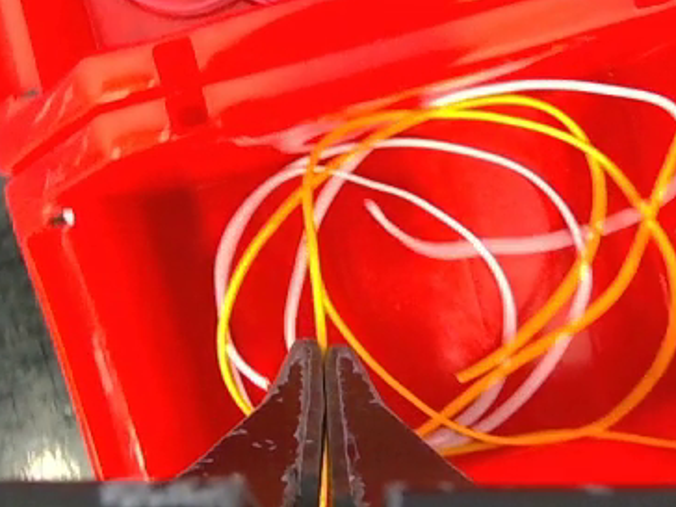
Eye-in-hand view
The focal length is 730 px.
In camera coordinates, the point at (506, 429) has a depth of 214 mm.
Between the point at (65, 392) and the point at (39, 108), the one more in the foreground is the point at (39, 108).
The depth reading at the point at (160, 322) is 196 mm.
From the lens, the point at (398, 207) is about 211 mm away.
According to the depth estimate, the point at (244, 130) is 140 mm from the camera.
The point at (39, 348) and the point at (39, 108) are 89 mm apart.
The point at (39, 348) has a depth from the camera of 214 mm.
